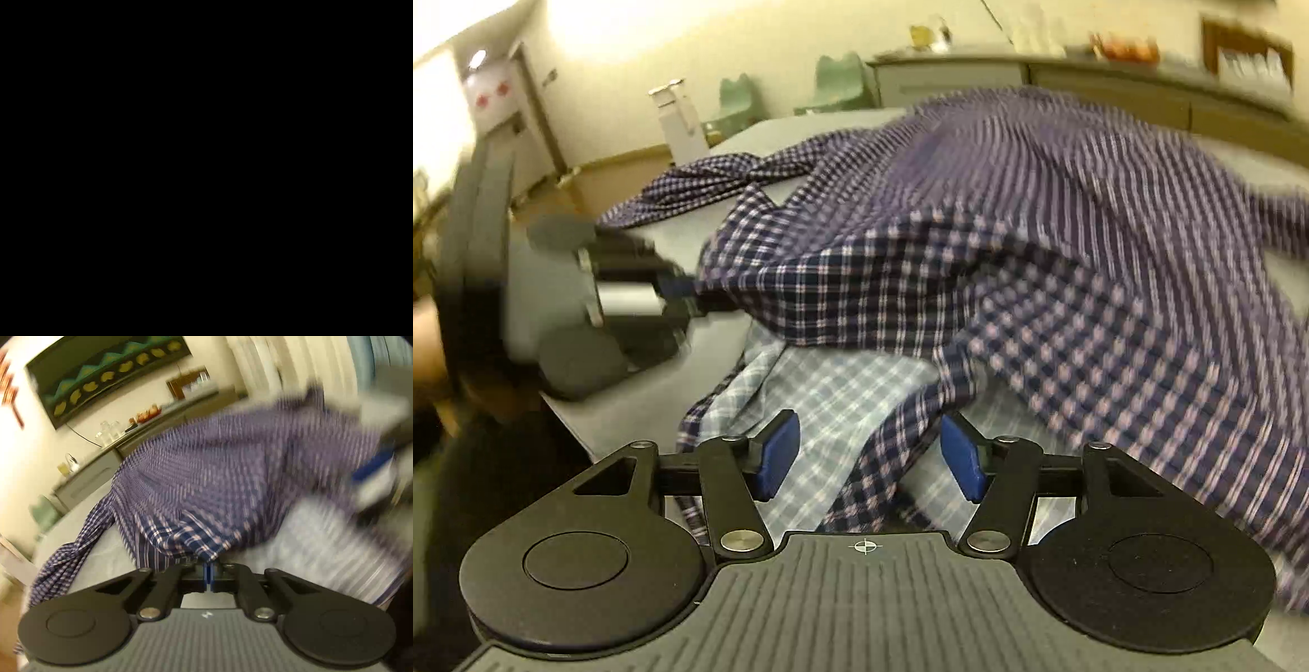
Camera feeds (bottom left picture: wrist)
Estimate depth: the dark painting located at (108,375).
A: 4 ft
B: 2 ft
A
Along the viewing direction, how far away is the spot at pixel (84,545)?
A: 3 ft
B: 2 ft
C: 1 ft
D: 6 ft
C
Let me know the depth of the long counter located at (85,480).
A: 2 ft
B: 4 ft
B
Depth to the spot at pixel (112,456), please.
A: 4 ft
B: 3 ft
A
